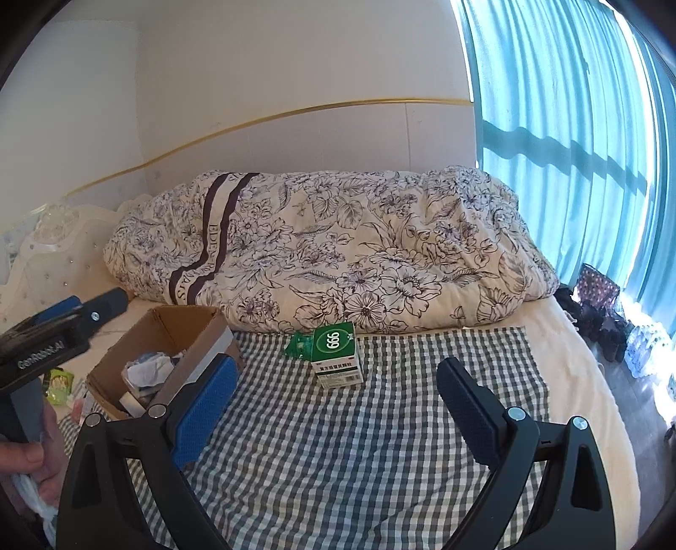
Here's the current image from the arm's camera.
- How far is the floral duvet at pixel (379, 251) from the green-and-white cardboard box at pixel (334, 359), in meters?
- 0.341 m
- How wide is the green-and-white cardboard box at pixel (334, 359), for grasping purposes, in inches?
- 3.2 in
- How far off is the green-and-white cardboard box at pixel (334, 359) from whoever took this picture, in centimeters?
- 41.7 cm
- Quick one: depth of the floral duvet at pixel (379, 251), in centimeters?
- 66.2 cm
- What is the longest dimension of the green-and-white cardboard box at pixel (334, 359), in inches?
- 4.5 in
